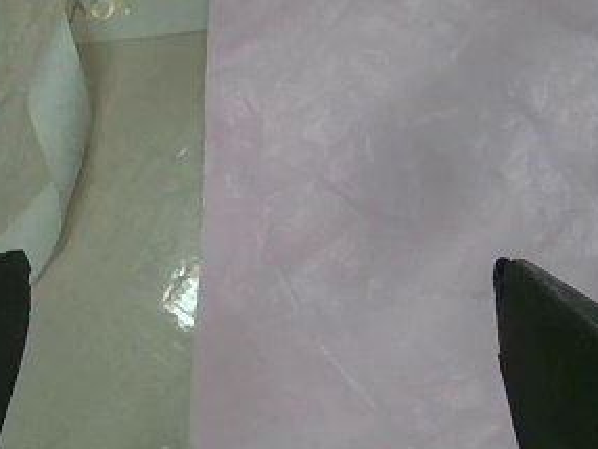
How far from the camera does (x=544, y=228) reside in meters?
0.30

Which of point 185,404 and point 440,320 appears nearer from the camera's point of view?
point 440,320

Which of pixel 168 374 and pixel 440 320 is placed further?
pixel 168 374

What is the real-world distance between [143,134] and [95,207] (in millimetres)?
36

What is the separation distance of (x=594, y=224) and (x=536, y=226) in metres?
0.02

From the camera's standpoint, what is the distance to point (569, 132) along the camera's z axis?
0.30 m

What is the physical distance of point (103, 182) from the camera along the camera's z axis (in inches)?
13.12

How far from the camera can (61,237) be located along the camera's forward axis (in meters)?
0.34

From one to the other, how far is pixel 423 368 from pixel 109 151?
151 millimetres

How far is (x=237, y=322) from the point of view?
32.9cm

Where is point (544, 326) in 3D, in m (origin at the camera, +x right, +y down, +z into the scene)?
(0.036, 0.015, 0.121)

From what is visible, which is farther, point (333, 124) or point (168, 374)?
point (168, 374)

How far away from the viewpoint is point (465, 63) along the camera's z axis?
302 millimetres

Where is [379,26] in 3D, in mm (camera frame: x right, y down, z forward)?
(31, -76, 306)

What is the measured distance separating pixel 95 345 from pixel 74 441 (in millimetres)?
41

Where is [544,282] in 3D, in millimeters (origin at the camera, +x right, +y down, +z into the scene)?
(38, 9, 127)

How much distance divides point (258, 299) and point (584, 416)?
0.23 m

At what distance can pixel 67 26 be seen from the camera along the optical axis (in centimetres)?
30.9

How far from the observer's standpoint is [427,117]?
30.7cm

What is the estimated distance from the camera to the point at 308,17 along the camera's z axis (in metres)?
0.31
